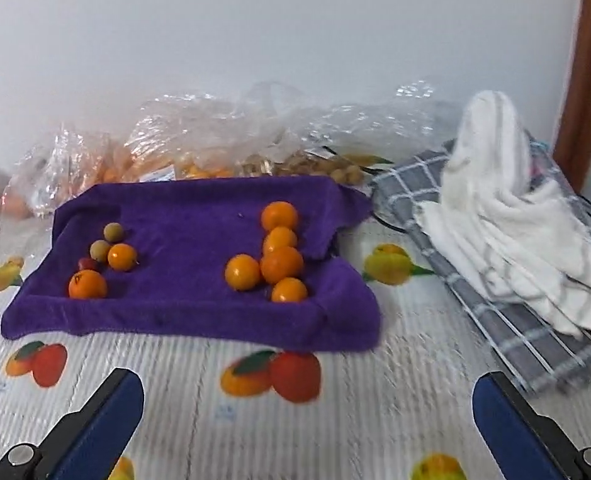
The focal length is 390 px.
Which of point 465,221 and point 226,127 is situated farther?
point 226,127

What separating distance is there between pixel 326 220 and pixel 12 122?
0.61m

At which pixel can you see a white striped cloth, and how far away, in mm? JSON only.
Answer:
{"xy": [515, 236], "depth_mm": 312}

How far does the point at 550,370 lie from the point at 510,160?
19.6 cm

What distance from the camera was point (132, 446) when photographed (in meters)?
0.25

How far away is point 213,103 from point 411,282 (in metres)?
0.34

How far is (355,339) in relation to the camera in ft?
1.04

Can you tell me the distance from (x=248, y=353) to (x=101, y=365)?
14.2cm

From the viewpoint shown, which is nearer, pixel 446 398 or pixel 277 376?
pixel 446 398

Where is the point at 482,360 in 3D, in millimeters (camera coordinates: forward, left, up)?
(295, -161, -102)

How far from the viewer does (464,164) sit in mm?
436

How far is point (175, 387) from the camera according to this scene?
297mm

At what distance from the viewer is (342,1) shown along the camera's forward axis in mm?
447

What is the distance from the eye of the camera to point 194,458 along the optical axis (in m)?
0.25

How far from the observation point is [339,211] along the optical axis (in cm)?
41.8

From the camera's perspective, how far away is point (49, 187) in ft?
1.60

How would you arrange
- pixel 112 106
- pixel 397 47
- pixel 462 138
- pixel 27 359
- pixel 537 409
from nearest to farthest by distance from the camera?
1. pixel 537 409
2. pixel 27 359
3. pixel 462 138
4. pixel 397 47
5. pixel 112 106

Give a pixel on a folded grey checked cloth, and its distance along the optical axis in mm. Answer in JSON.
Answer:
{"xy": [540, 337], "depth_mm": 276}

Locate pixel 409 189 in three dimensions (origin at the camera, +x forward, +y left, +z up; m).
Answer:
(0.436, -0.132, 0.060)
